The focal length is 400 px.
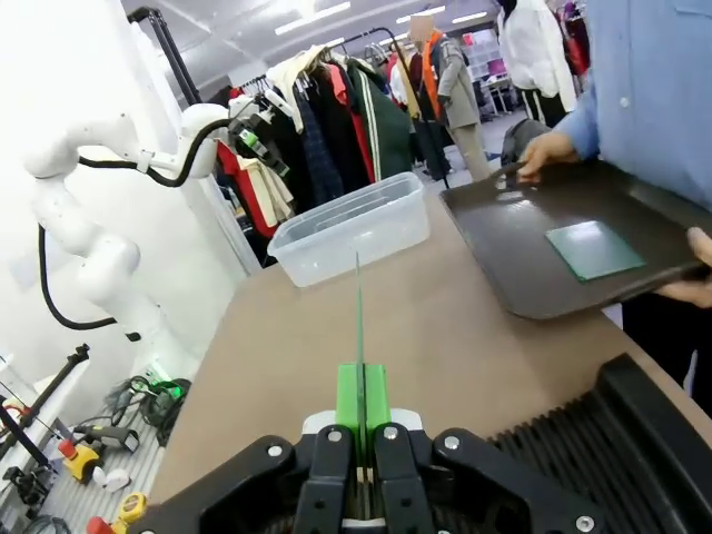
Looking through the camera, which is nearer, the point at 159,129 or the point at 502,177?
the point at 502,177

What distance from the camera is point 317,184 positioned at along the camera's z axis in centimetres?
190.5

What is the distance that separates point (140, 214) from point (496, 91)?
675.1cm

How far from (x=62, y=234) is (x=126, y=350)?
1.197 m

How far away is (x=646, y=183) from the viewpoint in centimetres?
42.9

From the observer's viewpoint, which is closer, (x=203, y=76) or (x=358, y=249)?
(x=358, y=249)

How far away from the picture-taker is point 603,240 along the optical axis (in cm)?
40.6

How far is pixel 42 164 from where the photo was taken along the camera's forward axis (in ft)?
2.214

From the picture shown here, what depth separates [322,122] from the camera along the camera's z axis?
5.959ft

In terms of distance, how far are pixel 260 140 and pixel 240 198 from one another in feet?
4.778

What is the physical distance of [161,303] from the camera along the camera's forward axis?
200.0 centimetres

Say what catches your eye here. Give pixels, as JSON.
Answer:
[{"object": "PCB", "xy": [358, 317]}]

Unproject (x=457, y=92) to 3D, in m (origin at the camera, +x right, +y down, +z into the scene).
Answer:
(0.817, -1.485, 2.944)

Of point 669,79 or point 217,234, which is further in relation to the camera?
point 217,234

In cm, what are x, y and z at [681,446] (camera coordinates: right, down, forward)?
(21.3, 11.1, 18.2)

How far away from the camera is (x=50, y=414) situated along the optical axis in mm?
855

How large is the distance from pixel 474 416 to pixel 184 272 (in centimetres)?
190.8

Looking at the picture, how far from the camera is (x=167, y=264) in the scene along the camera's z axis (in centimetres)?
193.5
